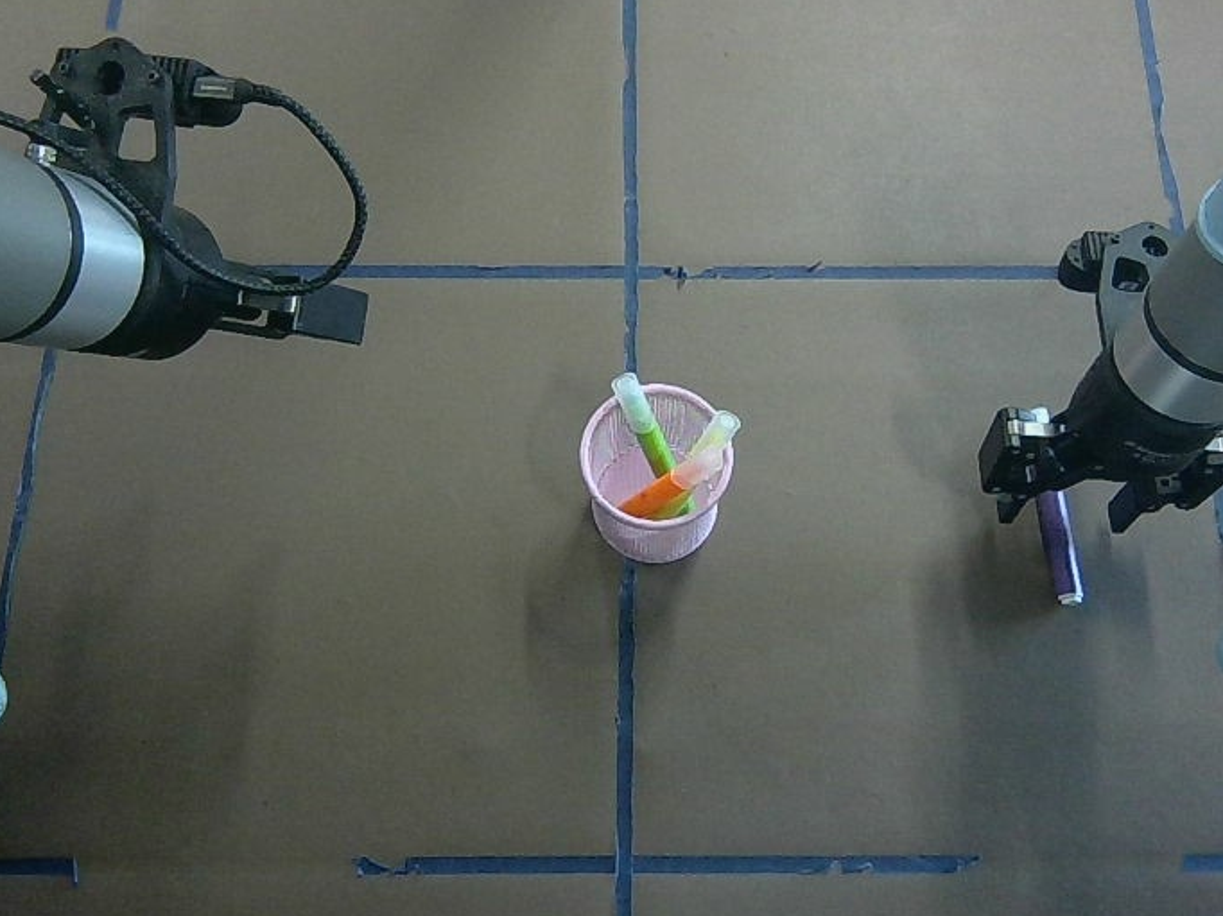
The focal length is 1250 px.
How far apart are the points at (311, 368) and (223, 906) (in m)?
0.348
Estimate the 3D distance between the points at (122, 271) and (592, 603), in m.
0.391
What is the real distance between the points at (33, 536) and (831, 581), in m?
0.525
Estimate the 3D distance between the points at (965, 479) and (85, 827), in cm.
59.8
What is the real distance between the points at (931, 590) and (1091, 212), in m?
0.317
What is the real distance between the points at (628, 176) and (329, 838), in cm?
49.9
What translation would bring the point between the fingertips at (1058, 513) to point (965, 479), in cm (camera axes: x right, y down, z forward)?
-5.3, -2.1, 3.0
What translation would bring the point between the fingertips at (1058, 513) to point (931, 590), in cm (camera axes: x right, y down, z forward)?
-8.2, 5.1, 0.3
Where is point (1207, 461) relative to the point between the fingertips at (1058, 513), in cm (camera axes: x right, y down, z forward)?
6.3, -3.6, -7.7
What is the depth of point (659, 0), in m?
0.979
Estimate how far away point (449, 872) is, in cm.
75.5
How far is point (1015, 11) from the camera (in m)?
0.981
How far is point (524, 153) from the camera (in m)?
0.936
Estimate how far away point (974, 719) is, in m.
0.789
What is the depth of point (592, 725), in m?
0.784
